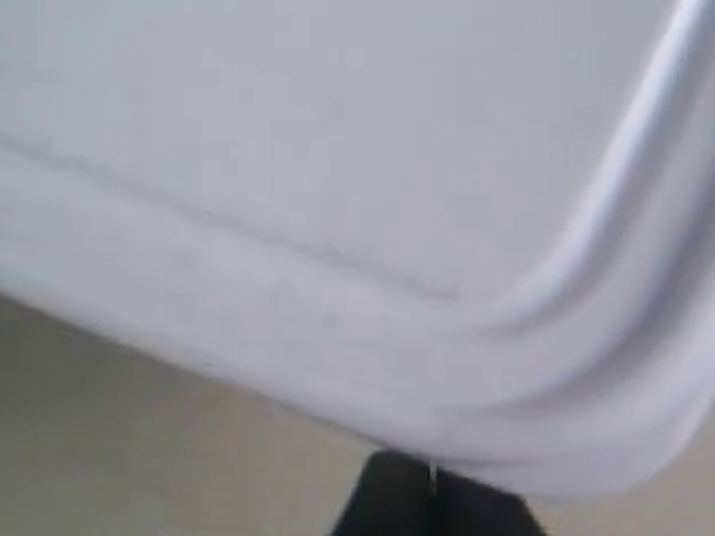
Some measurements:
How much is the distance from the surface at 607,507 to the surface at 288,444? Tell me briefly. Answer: Approximately 52 mm.
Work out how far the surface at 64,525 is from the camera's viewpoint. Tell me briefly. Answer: 202 mm.
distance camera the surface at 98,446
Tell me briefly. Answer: 199 mm or so.
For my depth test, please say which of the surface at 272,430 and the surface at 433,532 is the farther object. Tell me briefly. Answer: The surface at 272,430, by depth.
